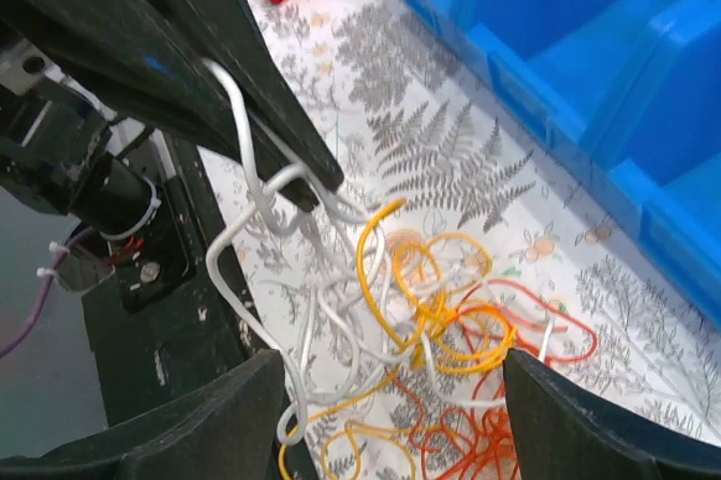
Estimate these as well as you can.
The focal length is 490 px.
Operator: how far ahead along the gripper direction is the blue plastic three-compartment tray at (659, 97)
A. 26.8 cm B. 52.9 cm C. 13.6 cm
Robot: C.
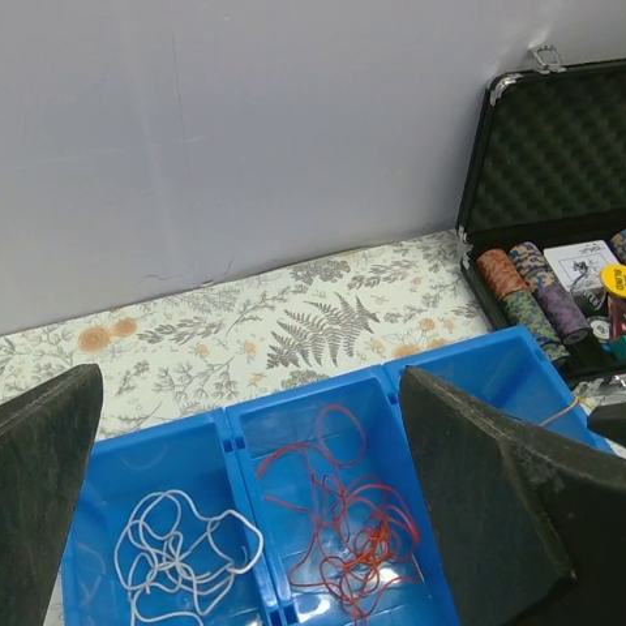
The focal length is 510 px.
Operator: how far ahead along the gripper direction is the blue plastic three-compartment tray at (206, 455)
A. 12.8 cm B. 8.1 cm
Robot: A.
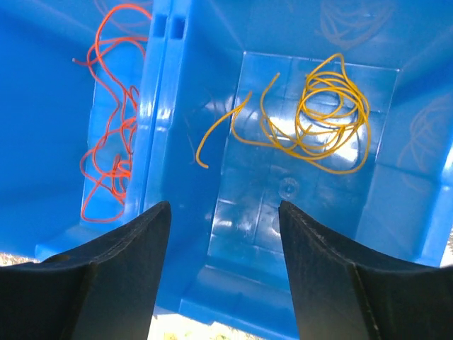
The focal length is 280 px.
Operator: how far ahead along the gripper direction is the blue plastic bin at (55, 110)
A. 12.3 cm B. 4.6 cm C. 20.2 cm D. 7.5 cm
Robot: A.
